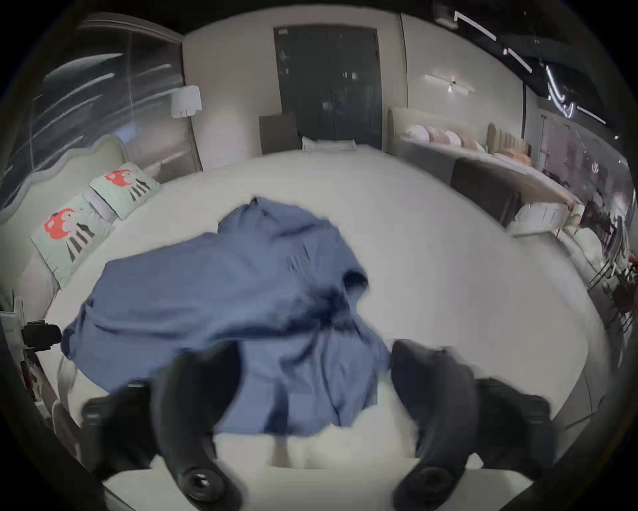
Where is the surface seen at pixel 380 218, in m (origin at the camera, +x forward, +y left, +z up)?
(0.349, -0.119, 0.073)

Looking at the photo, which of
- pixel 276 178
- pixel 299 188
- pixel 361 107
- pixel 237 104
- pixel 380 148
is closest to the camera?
pixel 299 188

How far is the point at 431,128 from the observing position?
1.956 metres

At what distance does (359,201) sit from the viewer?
0.414 meters

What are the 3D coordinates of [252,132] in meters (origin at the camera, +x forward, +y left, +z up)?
(2.179, 0.933, 1.732)

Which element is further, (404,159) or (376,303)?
(404,159)

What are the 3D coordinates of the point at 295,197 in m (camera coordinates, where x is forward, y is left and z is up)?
(0.455, 0.059, 0.147)

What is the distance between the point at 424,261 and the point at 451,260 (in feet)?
0.169

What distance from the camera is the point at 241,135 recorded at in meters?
2.165

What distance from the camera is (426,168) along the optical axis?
175.1 centimetres

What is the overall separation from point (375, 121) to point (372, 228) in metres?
2.888

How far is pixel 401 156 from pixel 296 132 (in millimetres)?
1536

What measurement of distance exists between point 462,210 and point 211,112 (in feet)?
10.006

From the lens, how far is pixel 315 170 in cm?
66.9

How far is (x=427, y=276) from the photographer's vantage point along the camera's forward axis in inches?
8.90

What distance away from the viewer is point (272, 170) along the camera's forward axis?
732 mm

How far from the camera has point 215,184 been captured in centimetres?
70.4

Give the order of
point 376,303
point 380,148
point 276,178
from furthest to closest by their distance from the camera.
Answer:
point 380,148
point 276,178
point 376,303

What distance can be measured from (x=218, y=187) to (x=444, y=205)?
0.774 m

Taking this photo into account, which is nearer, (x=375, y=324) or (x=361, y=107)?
(x=375, y=324)

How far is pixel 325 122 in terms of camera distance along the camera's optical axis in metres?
2.272

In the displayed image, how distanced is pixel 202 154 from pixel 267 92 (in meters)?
1.284

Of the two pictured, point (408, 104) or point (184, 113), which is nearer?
point (184, 113)
